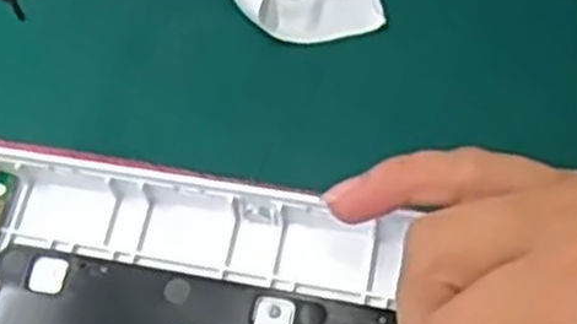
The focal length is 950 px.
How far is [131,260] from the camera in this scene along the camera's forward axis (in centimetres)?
28.9

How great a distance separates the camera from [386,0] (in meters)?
0.34

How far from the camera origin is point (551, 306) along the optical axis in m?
0.22

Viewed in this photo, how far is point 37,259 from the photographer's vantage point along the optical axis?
290 mm

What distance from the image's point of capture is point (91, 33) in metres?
0.35

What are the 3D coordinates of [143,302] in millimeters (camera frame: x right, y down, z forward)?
(-43, 42, 281)

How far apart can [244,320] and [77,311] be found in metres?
0.05

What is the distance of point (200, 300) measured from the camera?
281 millimetres

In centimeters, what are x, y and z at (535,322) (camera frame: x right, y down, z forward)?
(5.5, 3.6, 21.8)

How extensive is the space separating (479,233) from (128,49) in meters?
0.16

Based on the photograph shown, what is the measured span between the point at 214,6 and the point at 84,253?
0.343ft

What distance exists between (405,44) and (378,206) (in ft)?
0.31

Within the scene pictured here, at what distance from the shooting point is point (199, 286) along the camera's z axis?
0.927 ft

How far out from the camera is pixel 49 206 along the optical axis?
0.984ft

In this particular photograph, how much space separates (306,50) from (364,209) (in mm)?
93

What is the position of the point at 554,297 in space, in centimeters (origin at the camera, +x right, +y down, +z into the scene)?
(5.9, 3.0, 21.7)

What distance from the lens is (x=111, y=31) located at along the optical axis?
1.134ft

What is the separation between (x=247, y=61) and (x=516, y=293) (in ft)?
0.47
